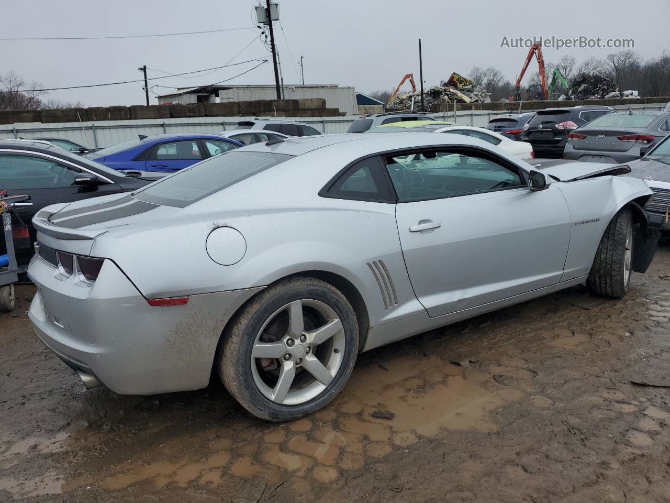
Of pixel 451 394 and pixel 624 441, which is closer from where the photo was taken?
pixel 624 441

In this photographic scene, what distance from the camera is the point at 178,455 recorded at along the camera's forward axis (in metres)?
2.70

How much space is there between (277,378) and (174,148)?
7.16 m

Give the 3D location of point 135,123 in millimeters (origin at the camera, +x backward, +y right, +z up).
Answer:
(-19469, -7067, 4529)

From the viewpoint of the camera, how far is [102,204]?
3389 mm

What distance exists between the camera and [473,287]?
3.53 meters

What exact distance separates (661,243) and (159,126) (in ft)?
56.7

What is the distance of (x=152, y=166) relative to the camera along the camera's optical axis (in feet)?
29.5

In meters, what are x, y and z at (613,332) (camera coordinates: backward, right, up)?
(-4.00, 2.02, -0.59)

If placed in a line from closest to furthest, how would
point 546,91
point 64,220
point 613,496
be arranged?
point 613,496
point 64,220
point 546,91

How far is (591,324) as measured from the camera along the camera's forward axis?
13.6ft

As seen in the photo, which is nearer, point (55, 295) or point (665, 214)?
point (55, 295)

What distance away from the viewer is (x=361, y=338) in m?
3.19

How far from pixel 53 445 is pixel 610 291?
4.13 meters

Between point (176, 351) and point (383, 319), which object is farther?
point (383, 319)

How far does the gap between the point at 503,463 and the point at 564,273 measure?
6.49ft

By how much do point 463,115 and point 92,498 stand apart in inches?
1046

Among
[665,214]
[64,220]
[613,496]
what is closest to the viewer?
[613,496]

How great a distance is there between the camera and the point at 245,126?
16.5 meters

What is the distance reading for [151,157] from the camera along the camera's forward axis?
905cm

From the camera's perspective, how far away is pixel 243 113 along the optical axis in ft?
72.1

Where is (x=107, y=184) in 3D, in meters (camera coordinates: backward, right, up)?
(-5.85, -2.42, 0.71)

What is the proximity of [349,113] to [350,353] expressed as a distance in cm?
3599
